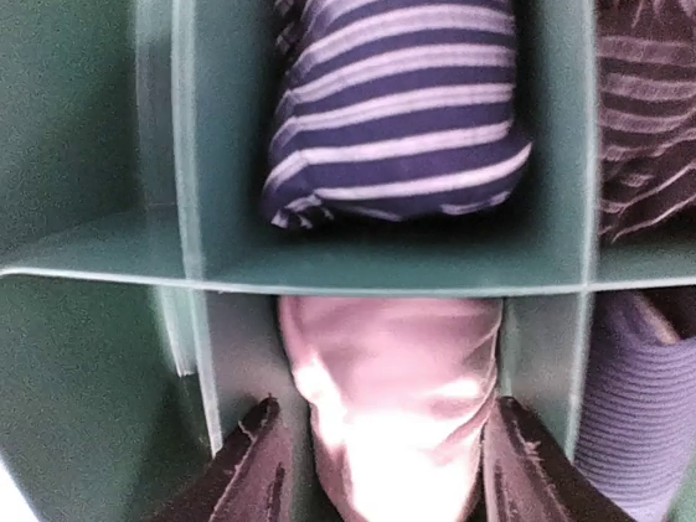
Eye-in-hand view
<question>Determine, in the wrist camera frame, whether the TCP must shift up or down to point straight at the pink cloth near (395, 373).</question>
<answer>Up.</answer>
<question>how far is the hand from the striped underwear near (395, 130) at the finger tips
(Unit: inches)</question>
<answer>3 in.</answer>
